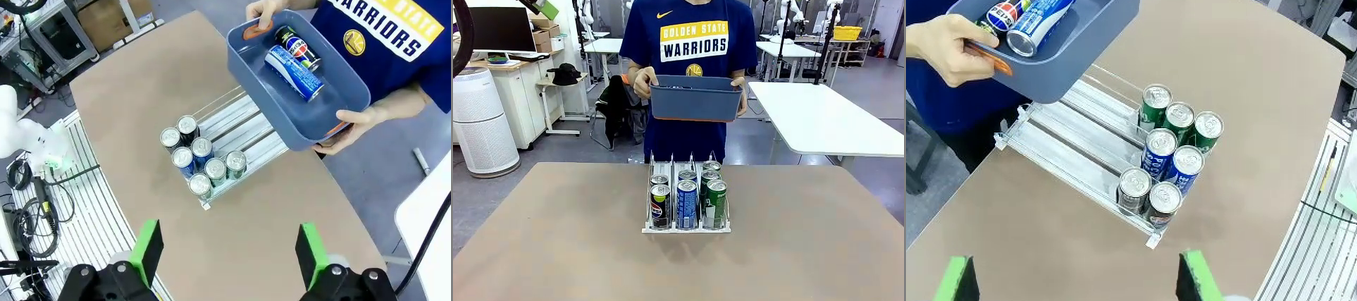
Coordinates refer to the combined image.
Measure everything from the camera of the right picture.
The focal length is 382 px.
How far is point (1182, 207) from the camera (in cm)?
70.8
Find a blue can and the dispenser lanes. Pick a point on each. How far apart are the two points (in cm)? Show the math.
Blue can: at (1042, 0), depth ≈ 54.0 cm
Dispenser lanes: at (1066, 133), depth ≈ 78.3 cm
Gap across the image ≈ 19.4 cm
Depth gap = 78.3 - 54.0 = 24.3 cm
Straight-line distance = √(gap across the image² + depth gap²) = √(19.4² + 24.3²) = 31.1 cm
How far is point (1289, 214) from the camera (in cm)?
68.7
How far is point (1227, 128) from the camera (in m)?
0.778
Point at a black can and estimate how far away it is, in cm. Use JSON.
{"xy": [1009, 8], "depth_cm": 53.5}
